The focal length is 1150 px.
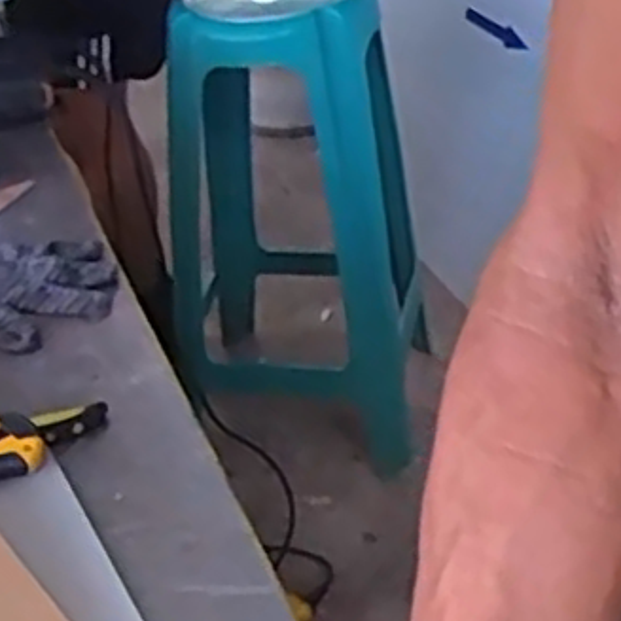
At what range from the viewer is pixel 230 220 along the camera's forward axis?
1901 mm

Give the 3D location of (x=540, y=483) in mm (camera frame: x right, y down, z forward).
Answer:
(69, 52, 349)

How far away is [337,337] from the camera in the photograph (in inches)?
86.62

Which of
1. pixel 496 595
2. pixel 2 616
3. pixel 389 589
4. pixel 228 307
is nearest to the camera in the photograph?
pixel 496 595

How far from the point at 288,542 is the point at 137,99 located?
68.6cm

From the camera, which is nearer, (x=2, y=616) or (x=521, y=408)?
(x=521, y=408)

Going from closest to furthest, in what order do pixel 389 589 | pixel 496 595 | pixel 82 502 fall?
pixel 496 595, pixel 82 502, pixel 389 589

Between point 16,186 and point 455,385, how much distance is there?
0.67 meters

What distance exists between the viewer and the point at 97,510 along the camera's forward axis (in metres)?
0.61

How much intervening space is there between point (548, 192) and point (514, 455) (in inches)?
3.20

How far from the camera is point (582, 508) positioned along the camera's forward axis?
1.140 feet

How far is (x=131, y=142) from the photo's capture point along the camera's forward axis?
1704mm

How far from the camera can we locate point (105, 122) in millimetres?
1638

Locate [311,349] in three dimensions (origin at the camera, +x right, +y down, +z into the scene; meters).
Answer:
(0.001, 0.073, 2.157)

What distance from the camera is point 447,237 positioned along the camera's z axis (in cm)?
244.0

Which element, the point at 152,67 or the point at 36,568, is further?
the point at 152,67

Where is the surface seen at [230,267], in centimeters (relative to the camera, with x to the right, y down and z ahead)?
(-13.9, -7.3, 196.8)

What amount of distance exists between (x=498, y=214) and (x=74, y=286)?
1.79m

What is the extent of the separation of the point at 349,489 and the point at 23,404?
4.102 feet

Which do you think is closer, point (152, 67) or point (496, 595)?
point (496, 595)

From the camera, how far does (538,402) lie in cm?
35.6

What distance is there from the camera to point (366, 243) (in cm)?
169.6

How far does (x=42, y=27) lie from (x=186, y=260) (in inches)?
17.74
